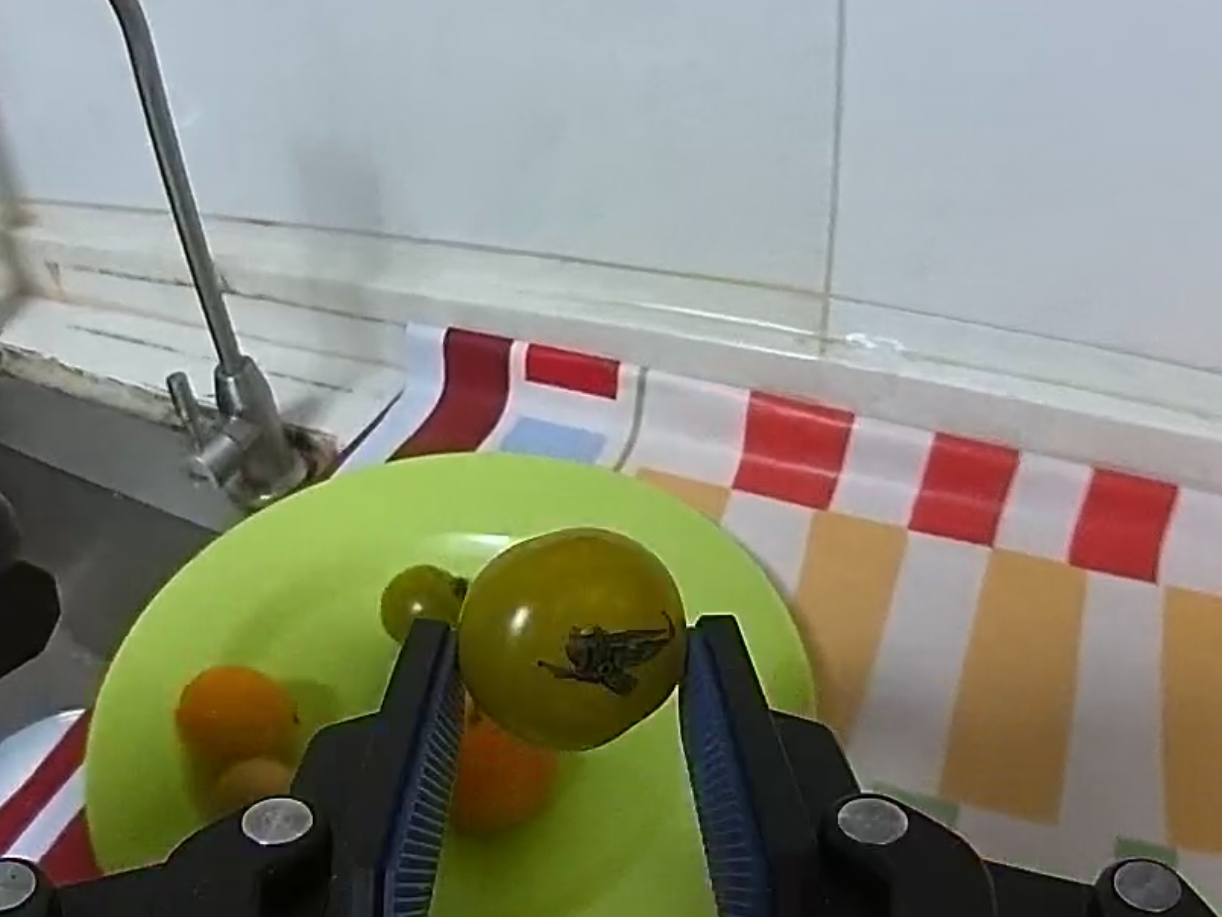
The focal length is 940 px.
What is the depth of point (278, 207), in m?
0.438
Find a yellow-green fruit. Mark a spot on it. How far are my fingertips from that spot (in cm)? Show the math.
Where the fingertips would meet: at (579, 651), depth ≈ 12.9 cm
Yellow-green fruit: at (570, 633), depth ≈ 10.9 cm
Forward = object depth - fingertip depth = 10.9 - 12.9 = -2.0 cm
Right of the fingertips ≈ -0.1 cm
Down from the fingertips ≈ -0.8 cm
Total distance = sqrt(forward^2 + right^2 + down^2) = sqrt((-2.0)^2 + (-0.1)^2 + (-0.8)^2) = 2.2 cm
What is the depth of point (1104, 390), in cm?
31.1
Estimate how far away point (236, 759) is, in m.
0.240
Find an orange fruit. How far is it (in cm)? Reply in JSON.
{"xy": [233, 709], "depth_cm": 24.5}
